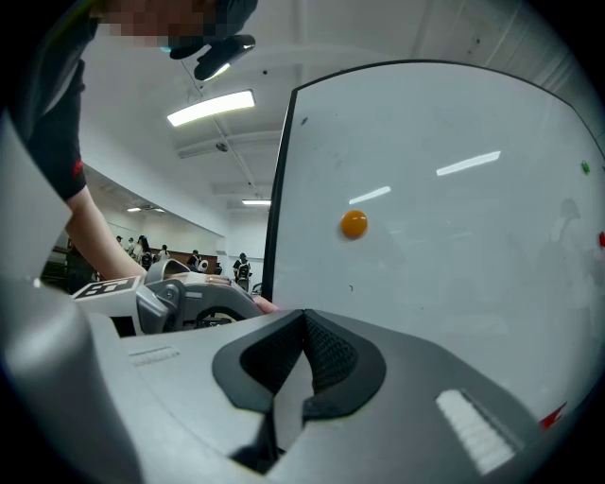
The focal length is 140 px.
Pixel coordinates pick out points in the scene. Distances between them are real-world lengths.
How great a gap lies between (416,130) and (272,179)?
13.014ft

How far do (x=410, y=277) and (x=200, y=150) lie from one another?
12.785 ft

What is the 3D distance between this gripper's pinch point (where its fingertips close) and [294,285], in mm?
79

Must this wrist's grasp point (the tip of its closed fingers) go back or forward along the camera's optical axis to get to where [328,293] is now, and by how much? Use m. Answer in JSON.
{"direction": "forward", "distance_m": 0.055}

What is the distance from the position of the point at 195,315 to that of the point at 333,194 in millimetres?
210

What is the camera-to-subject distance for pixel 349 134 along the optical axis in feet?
0.64

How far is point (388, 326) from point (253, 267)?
5048 mm

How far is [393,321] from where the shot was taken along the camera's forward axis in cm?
12.1

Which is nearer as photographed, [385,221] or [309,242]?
[385,221]

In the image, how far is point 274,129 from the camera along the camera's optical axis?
2.29 metres

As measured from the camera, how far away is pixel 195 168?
120.82 inches

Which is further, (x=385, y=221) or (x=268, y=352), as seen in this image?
(x=385, y=221)

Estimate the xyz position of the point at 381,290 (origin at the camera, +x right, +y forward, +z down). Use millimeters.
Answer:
(83, 135, 53)

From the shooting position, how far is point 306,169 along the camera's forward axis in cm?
21.9

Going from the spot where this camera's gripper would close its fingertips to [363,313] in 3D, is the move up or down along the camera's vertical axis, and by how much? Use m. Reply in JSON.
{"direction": "down", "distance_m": 0.026}

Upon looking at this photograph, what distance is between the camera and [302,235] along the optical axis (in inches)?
7.69

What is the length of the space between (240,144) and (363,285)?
3333mm

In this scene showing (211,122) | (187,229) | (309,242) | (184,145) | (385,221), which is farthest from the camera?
(187,229)

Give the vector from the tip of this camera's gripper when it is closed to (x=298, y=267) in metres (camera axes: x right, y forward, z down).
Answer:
(0.001, 0.082, -0.016)

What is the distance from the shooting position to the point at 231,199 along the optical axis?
4.48 metres

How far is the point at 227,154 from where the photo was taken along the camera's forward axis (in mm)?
2759

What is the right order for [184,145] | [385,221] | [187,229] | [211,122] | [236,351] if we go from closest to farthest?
1. [236,351]
2. [385,221]
3. [211,122]
4. [184,145]
5. [187,229]

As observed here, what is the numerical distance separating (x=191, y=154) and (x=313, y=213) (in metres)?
3.92

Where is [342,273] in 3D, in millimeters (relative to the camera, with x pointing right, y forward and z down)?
(46, 159, 39)

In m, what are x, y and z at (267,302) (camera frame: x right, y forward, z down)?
(-0.045, 0.170, 0.079)

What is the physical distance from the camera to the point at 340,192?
0.596ft

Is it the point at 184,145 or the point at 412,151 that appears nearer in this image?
the point at 412,151
